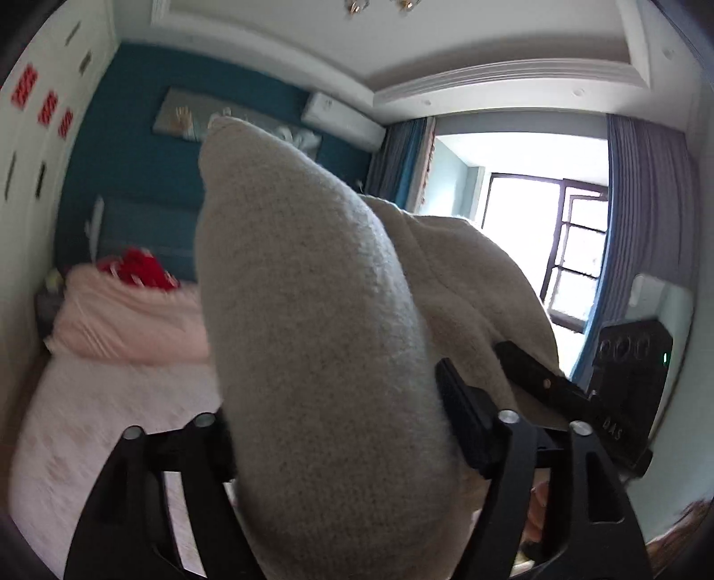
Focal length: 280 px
Straight-line distance, the point at 392,74 to the point at 551,166?
[A] 451 cm
[B] 771 cm
[C] 264 cm
[D] 155 cm
=> [D] 155 cm
Farther one, the point at 177,408 or the point at 503,77?
[A] the point at 177,408
[B] the point at 503,77
=> [B] the point at 503,77
Distance, the point at 574,188 to the point at 177,408?
[A] 305 cm
[B] 461 cm
=> [A] 305 cm
